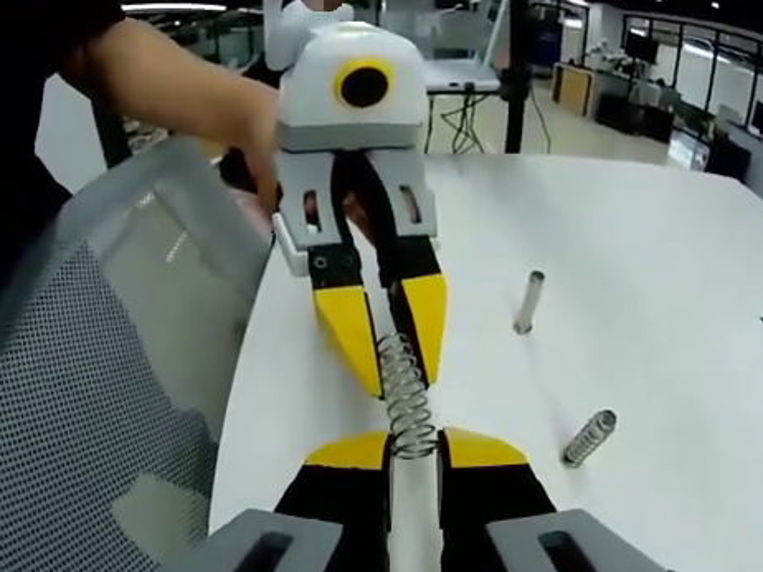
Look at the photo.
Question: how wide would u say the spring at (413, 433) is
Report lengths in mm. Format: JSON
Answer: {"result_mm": 16}

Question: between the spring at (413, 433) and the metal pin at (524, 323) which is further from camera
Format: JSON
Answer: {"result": "metal pin"}

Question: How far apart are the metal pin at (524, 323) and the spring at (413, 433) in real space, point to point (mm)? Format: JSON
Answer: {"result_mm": 183}

